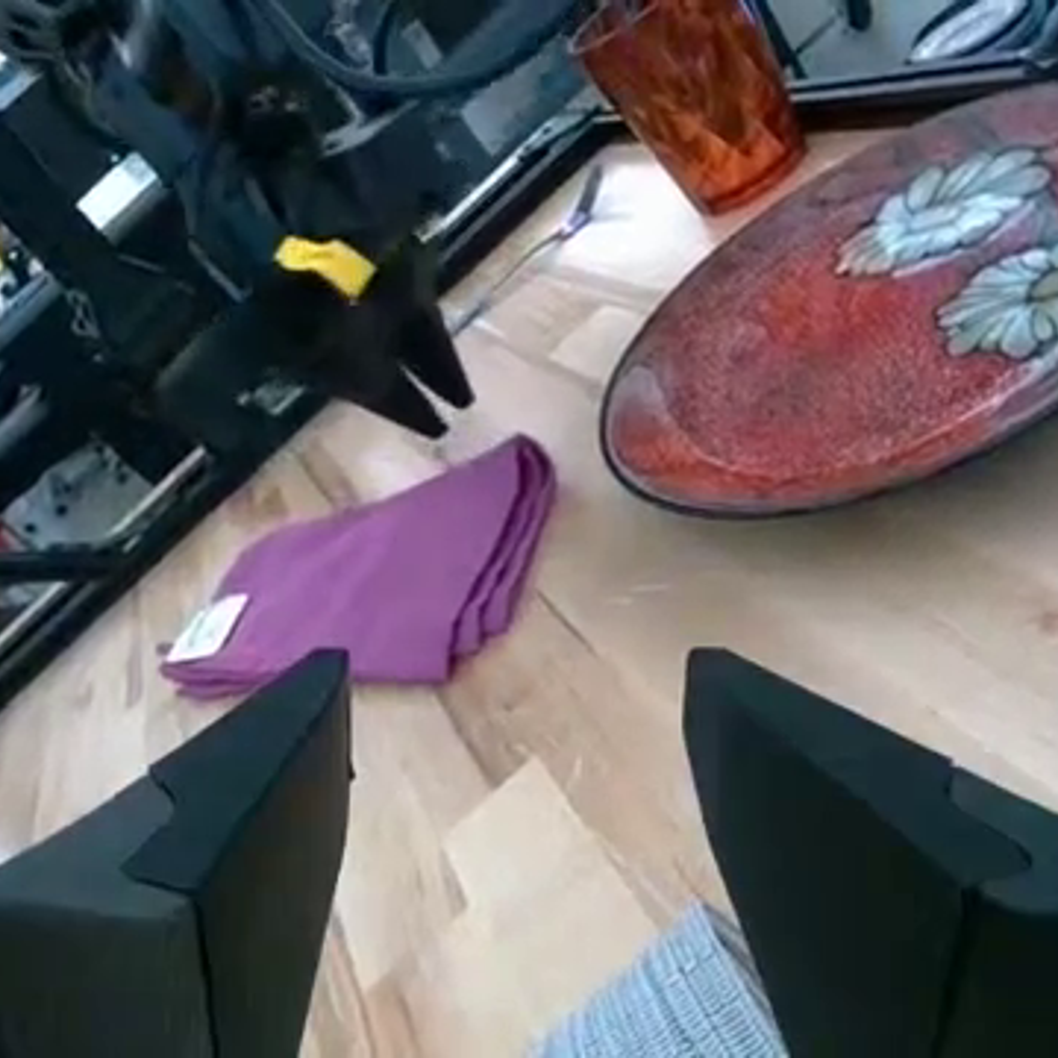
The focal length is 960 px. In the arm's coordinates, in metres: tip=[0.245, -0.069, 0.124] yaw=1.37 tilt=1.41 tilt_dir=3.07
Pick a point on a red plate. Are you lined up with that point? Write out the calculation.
Red plate: pixel (924, 298)
Where the gripper would land if lowered straight down: below the image
Offset right in the image: about 0.109 m
Offset up in the image: about 0.249 m
Image right, in the arm's axes = (cos(yaw), sin(yaw)) = (cos(1.37), sin(1.37)) = (0.199, 0.980)
Image up, in the arm's axes = (-sin(yaw), cos(yaw)) = (-0.980, 0.199)
Move = offset right * image right + offset up * image up = 0.109 * (0.199, 0.980) + 0.249 * (-0.980, 0.199) = (-0.222, 0.156) m
Goal = tip + move = (0.245, -0.069) + (-0.222, 0.156) = (0.023, 0.087) m
Distance to move = sqrt((-0.222)^2 + 0.156^2) = 0.271 m
Lined up (within 0.02 m)? 0.271 >= 0.02, so no
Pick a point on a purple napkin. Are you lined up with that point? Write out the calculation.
Purple napkin: pixel (389, 583)
Where the gripper would land if lowered straight down: below the image
Offset right in the image: about -0.145 m
Offset up in the image: about 0.296 m
Image right, in the arm's axes = (cos(yaw), sin(yaw)) = (cos(1.37), sin(1.37)) = (0.199, 0.980)
Image up, in the arm's axes = (-sin(yaw), cos(yaw)) = (-0.980, 0.199)
Move = offset right * image right + offset up * image up = -0.145 * (0.199, 0.980) + 0.296 * (-0.980, 0.199) = (-0.319, -0.083) m
Goal = tip + move = (0.245, -0.069) + (-0.319, -0.083) = (-0.074, -0.152) m
Distance to move = sqrt((-0.319)^2 + (-0.083)^2) = 0.330 m
Lined up (within 0.02 m)? 0.330 >= 0.02, so no
